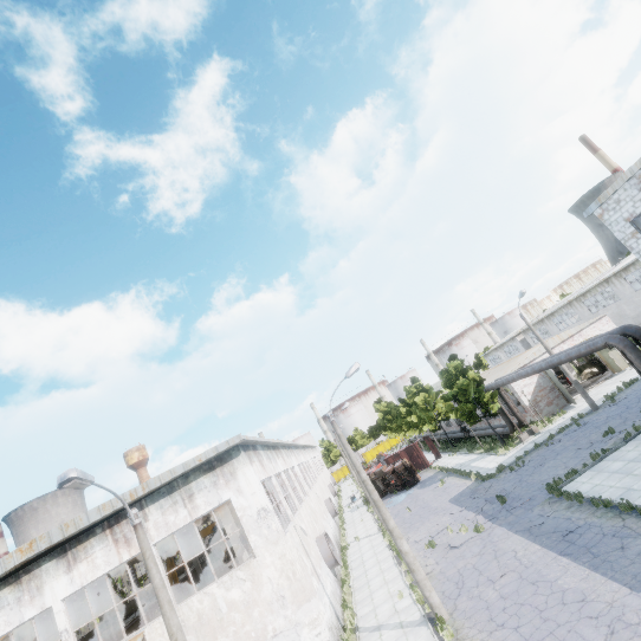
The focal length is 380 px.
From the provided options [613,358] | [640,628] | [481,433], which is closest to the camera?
[640,628]

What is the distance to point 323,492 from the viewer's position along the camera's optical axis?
45668 millimetres

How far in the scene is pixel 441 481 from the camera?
3428cm

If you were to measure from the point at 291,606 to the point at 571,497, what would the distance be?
537 inches

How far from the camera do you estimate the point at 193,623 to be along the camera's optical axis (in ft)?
51.0

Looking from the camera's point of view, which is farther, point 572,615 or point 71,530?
point 71,530

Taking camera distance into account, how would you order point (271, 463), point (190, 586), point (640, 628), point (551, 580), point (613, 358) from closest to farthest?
point (640, 628)
point (551, 580)
point (271, 463)
point (613, 358)
point (190, 586)

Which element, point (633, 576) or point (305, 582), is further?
point (305, 582)

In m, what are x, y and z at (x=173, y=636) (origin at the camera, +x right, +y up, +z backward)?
(-3.86, -8.32, -10.07)

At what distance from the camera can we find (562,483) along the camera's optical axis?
1992 cm

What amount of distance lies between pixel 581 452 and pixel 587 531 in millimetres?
9435

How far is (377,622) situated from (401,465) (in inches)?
953

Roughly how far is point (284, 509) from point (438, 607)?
9.09 m

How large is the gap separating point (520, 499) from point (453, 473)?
605 inches

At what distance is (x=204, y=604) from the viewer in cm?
1574

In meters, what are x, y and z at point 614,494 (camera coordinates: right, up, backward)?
(12.49, -7.43, -16.04)

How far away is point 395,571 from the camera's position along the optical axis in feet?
71.6

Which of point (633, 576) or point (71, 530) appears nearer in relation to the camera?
point (633, 576)

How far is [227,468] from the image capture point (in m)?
17.4

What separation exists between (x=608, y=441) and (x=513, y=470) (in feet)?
22.2

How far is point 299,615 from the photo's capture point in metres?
15.5

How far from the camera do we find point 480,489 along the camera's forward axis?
88.3 feet

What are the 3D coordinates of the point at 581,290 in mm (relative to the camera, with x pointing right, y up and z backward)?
(38418, 4357, -55298)
